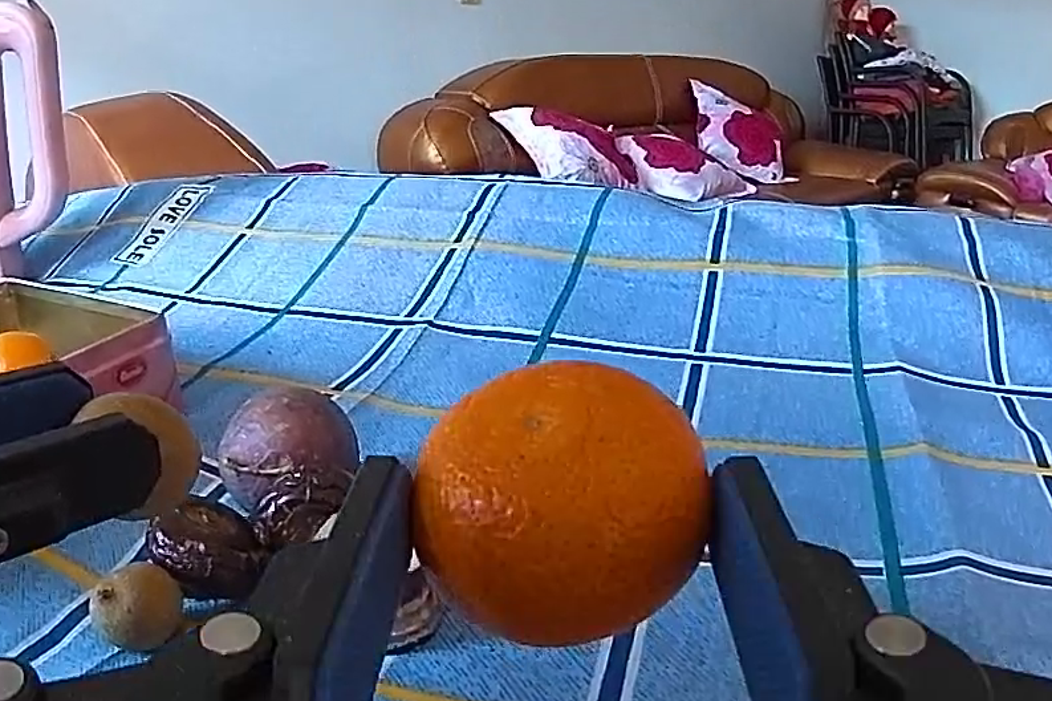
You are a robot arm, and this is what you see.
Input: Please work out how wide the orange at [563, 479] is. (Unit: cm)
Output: 4.2cm.
